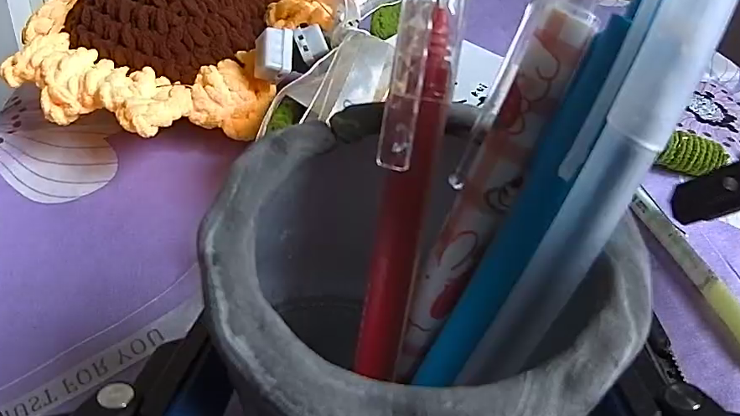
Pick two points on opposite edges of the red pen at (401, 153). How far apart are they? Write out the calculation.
Actual span ≈ 1.1 cm
Endpoints: (378, 150), (436, 160)
Apparent span = sqrt((436 - 378)^2 + (160 - 150)^2) = 59 px
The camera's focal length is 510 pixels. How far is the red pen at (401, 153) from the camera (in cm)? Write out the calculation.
Depth = focal length * actual span / apparent span = 510 * 1.1 / 59 = 9.5 cm
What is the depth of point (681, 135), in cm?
25.2
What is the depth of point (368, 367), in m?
0.090
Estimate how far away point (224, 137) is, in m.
0.252
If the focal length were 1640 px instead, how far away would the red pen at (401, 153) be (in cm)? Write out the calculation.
Depth = focal length * actual span / apparent span = 1640 * 1.1 / 59 = 30.6 cm
